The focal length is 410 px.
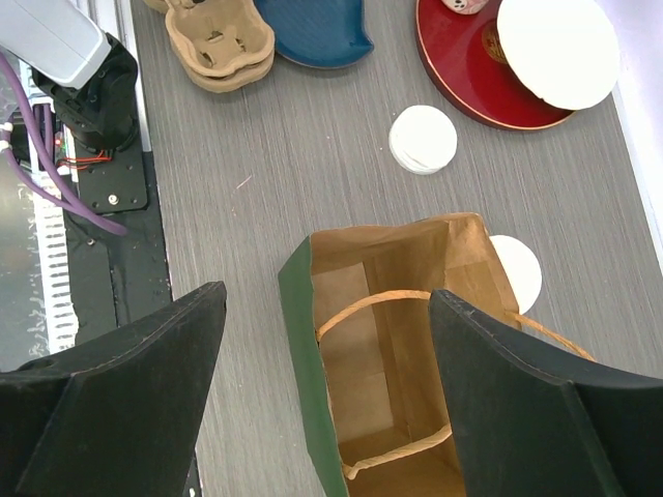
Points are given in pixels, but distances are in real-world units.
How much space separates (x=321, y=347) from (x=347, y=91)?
337 millimetres

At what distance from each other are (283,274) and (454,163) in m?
0.303

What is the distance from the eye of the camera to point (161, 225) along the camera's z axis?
471 mm

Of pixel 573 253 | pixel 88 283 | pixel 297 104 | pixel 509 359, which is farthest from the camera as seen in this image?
pixel 573 253

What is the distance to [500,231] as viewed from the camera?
0.566 m

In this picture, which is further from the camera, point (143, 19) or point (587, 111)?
point (587, 111)

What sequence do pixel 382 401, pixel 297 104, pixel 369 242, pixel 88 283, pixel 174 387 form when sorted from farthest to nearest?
pixel 297 104 → pixel 382 401 → pixel 88 283 → pixel 369 242 → pixel 174 387

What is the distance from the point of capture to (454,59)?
0.587 meters

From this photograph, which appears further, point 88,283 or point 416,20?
point 416,20

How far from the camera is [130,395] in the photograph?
81mm

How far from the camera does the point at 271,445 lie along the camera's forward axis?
0.460 metres

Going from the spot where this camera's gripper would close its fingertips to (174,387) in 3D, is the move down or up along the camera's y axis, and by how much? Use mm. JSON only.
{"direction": "down", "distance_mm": 18}

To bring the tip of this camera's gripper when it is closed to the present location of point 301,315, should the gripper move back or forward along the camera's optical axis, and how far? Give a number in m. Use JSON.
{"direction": "forward", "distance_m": 0.151}

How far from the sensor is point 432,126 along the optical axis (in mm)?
537

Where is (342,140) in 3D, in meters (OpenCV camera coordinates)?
(0.012, -0.142, 0.534)

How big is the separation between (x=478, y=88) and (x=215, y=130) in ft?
1.237

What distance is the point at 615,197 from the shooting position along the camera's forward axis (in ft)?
2.024

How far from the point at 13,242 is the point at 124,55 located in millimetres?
241

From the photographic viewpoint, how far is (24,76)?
45.9 centimetres

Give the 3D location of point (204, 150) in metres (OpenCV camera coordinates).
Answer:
(-0.157, -0.119, 0.493)

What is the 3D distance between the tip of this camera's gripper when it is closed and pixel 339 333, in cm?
35.6

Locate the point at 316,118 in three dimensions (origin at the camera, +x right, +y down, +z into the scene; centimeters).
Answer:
(-2.2, -17.0, 53.1)

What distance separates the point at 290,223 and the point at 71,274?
249mm

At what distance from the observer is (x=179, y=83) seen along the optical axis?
49.9 centimetres

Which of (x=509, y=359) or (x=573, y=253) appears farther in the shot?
(x=573, y=253)

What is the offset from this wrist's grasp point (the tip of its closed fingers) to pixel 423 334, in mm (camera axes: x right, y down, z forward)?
(91, 67, 246)

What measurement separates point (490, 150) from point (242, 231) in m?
0.368
